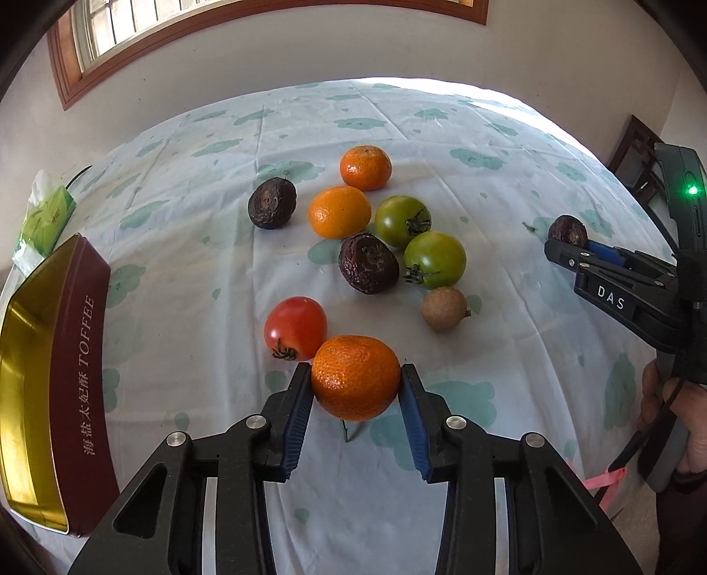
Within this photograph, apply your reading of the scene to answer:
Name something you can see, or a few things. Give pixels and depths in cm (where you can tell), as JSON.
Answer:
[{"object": "red tomato", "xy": [294, 327], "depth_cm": 12.0}, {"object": "mandarin", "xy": [355, 377], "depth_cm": 9.9}, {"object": "toffee tin", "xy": [53, 381]}]

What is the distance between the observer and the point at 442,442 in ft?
0.234

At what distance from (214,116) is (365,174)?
367 mm

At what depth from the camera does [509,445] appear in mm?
67

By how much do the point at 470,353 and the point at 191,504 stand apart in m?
0.145

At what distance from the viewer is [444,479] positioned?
0.063 meters

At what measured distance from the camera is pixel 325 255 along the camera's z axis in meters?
0.176

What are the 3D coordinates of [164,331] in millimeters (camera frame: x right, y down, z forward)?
(-124, 21, 146)

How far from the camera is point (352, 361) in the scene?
10.2 centimetres

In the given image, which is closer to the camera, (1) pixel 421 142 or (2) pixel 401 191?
(2) pixel 401 191

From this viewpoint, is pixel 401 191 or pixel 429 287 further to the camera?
pixel 401 191

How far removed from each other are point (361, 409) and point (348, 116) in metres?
0.355

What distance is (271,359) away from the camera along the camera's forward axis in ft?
0.455

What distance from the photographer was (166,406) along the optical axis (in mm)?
121

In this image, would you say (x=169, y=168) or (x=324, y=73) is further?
(x=324, y=73)

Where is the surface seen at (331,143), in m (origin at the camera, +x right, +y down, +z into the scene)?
(-0.025, -0.168, 0.259)

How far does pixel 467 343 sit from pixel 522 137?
38.5 centimetres

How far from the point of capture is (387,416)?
0.124 m
